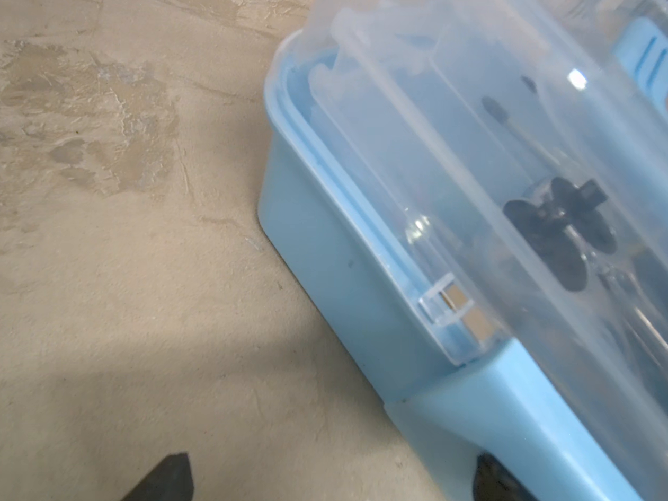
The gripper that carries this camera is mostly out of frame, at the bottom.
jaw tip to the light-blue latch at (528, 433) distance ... 0.051 metres
